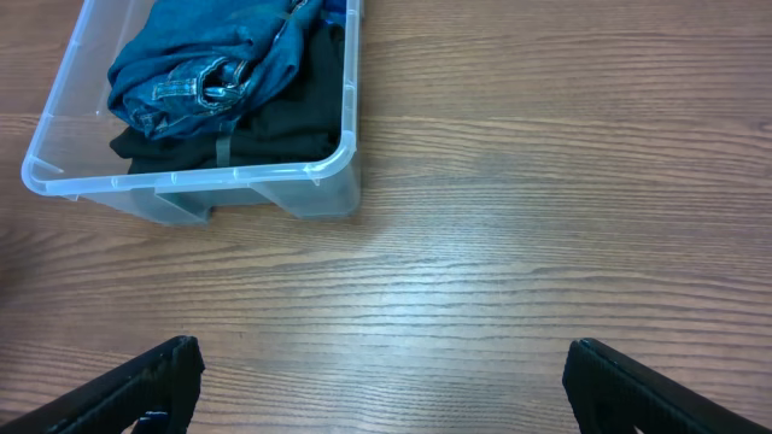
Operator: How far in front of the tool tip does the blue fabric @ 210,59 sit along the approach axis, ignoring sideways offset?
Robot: 26.9 centimetres
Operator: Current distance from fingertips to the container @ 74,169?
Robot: 38.7 centimetres
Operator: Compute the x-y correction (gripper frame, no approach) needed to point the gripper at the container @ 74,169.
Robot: left 28.2 centimetres and down 3.7 centimetres
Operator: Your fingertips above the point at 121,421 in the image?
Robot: yes
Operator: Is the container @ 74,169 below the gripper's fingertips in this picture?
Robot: no
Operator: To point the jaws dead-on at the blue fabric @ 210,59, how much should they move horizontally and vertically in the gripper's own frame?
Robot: left 14.2 centimetres and up 5.5 centimetres
